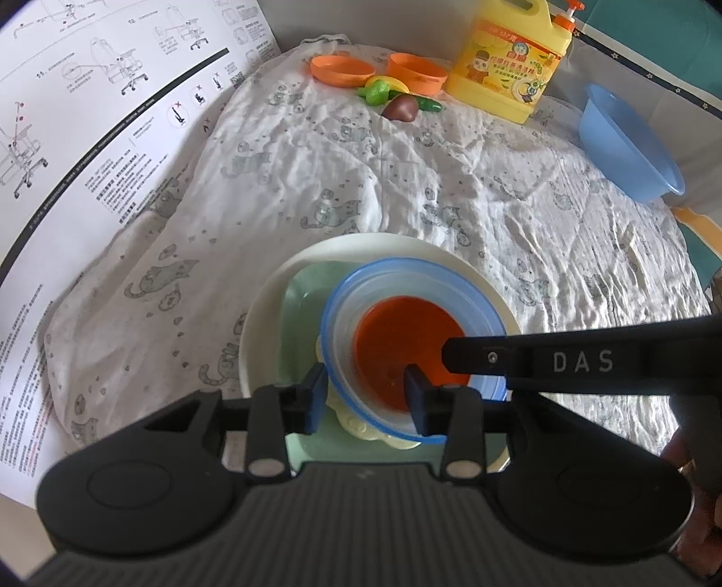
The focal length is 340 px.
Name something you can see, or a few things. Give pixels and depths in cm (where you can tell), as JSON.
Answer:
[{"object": "cat-print cloth", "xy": [406, 181], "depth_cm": 31.4}, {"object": "blue basin", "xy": [627, 145], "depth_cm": 37.7}, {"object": "pale green square plate", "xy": [303, 294], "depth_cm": 21.9}, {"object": "large instruction sheet", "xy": [90, 136]}, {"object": "orange bowl", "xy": [404, 348], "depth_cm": 16.5}, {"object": "yellow detergent jug", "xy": [510, 59], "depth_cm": 38.0}]

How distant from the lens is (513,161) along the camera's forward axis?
39.0 centimetres

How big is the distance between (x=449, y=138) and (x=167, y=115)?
0.336m

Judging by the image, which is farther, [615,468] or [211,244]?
[211,244]

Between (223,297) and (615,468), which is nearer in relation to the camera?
(615,468)

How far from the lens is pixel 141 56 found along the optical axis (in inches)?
9.54

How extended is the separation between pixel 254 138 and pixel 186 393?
26.0 cm

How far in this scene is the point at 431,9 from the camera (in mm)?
448

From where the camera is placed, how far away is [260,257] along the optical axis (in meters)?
0.243

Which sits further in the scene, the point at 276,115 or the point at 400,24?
the point at 400,24

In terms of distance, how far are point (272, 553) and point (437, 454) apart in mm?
161

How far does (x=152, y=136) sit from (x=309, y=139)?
0.562 ft

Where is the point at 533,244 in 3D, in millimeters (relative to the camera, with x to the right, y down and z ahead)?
(173, -47, 311)

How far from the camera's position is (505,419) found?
89 mm

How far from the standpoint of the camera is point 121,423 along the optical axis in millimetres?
160

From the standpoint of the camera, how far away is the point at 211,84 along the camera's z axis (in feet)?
1.137

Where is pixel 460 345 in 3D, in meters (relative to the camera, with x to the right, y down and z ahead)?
(0.040, 0.023, 0.136)

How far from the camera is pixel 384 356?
161 millimetres
